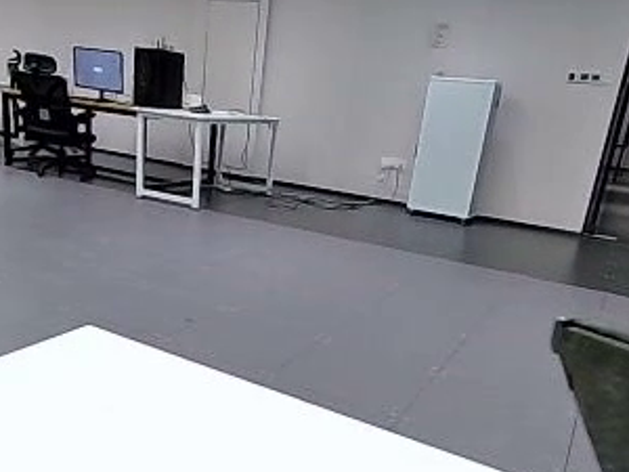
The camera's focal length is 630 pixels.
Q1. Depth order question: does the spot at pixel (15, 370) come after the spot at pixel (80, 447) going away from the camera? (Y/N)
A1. Y.

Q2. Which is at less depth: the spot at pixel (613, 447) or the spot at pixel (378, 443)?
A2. spot at pixel (613, 447)

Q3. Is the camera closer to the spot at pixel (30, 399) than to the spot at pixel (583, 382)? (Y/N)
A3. N.

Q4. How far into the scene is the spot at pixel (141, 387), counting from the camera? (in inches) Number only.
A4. 19.8

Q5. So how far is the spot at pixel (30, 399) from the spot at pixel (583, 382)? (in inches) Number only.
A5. 18.3

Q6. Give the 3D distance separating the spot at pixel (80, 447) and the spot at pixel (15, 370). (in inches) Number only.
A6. 5.4

